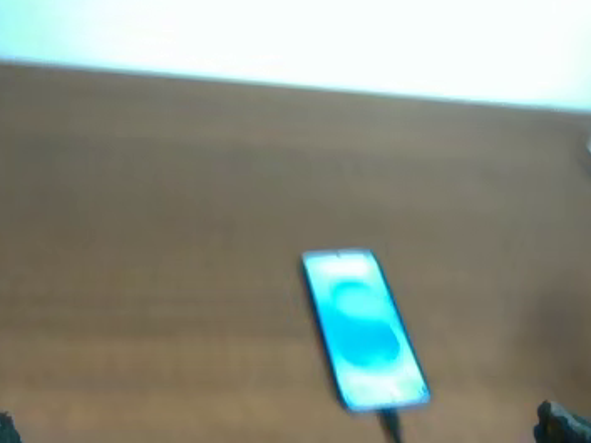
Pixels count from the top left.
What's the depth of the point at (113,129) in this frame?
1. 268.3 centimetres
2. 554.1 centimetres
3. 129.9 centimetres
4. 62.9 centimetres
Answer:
4. 62.9 centimetres
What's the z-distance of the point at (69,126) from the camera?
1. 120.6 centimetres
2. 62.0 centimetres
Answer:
2. 62.0 centimetres
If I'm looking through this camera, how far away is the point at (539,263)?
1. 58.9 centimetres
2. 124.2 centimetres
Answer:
1. 58.9 centimetres
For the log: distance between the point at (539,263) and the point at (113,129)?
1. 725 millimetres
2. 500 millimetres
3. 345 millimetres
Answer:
2. 500 millimetres
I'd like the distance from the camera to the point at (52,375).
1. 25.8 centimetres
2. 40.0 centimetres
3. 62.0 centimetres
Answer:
2. 40.0 centimetres
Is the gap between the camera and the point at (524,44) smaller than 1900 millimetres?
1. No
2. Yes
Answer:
2. Yes
